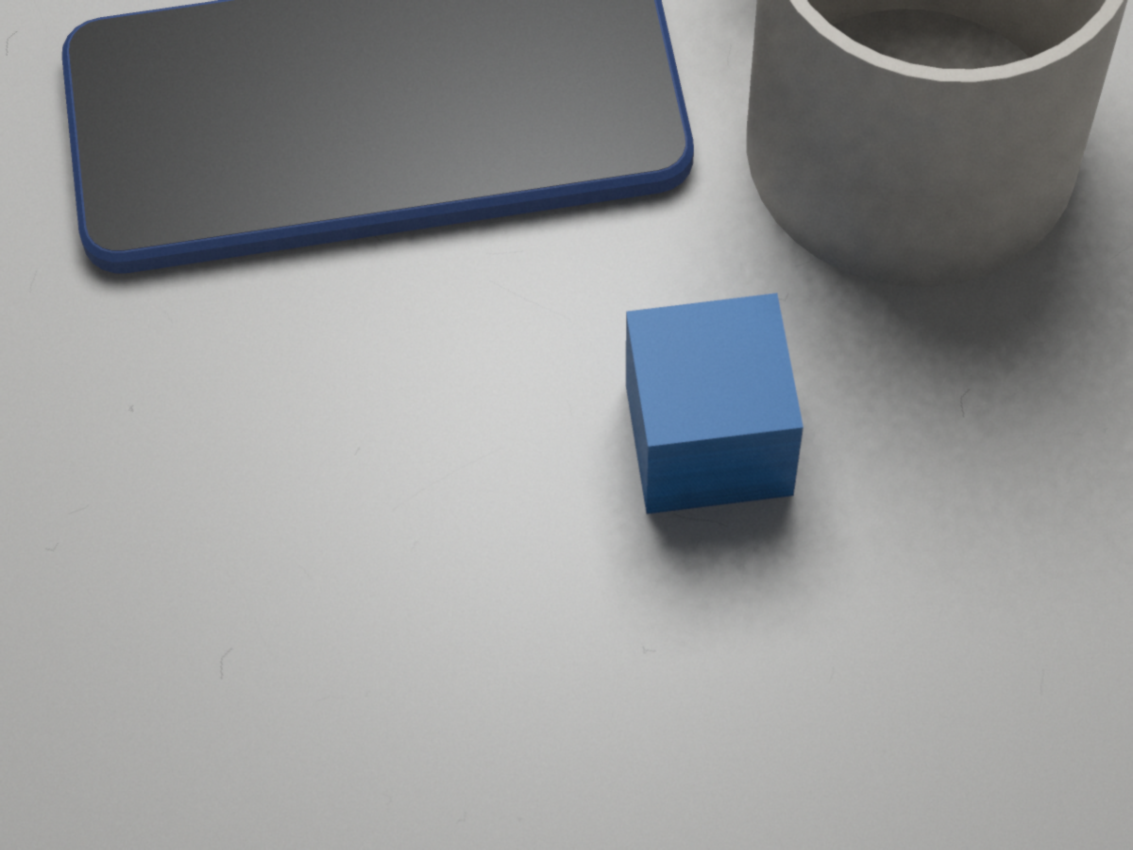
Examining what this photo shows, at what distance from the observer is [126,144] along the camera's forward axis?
611 mm

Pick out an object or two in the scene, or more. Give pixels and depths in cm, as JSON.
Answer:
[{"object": "phone", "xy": [360, 120], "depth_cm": 61.3}]

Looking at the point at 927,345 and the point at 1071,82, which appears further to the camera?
the point at 927,345

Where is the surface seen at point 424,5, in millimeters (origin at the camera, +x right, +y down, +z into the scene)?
(-34, -99, 628)

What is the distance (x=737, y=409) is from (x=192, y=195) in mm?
142

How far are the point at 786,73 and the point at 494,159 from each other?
81mm

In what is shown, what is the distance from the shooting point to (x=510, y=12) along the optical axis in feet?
2.06

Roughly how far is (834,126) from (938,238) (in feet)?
0.14

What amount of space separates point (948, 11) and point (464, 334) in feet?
0.47

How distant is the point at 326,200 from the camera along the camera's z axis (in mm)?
603

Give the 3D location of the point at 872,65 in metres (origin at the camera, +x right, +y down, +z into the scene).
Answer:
(0.061, -0.072, 0.531)

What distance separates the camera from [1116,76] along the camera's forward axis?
62.6 centimetres

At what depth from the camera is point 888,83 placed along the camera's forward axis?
0.53 meters

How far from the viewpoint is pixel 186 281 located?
604mm

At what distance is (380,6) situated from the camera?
2.061 ft

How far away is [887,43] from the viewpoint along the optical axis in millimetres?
626

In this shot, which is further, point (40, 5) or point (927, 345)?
point (40, 5)
